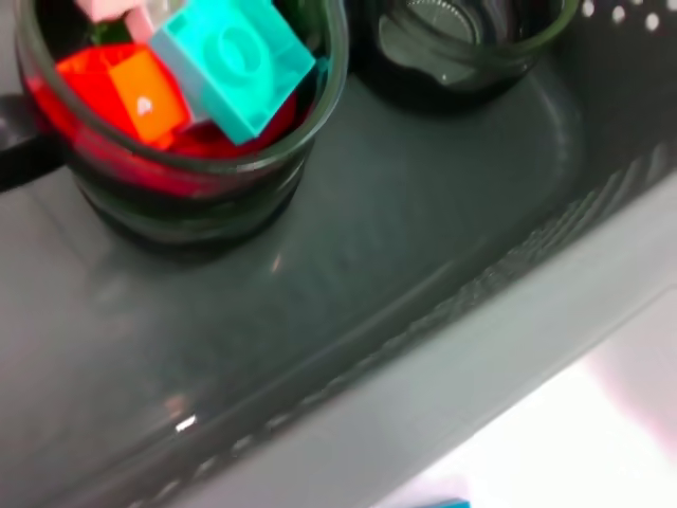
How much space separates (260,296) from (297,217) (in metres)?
0.032

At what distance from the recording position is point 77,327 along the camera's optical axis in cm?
21.1

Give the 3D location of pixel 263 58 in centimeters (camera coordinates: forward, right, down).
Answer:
(16.6, -1.7, -5.1)

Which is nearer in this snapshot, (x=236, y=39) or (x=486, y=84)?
(x=236, y=39)

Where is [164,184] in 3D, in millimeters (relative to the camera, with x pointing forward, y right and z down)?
(148, -38, -17)

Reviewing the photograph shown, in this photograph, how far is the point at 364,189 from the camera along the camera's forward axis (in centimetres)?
23.9

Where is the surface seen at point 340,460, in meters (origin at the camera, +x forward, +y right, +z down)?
(0.067, 0.001, 0.021)

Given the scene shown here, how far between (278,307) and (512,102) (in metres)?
0.124

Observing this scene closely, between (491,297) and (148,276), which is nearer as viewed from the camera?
(491,297)

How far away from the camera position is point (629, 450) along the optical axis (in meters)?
0.233

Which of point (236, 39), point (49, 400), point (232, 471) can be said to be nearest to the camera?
point (232, 471)

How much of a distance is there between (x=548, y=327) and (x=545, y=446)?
0.567 ft

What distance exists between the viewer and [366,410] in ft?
0.225

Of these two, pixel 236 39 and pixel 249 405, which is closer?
pixel 236 39

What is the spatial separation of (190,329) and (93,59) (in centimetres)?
9.2

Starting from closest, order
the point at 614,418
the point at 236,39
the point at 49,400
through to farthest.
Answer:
1. the point at 236,39
2. the point at 49,400
3. the point at 614,418

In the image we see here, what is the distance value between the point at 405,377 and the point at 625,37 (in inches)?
7.88

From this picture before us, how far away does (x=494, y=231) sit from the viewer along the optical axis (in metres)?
0.242

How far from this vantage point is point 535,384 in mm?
71

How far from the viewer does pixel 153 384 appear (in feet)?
0.693

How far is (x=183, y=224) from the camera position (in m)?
0.176

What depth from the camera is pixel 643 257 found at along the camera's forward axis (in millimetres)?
78

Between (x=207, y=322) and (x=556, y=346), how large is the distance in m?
0.160
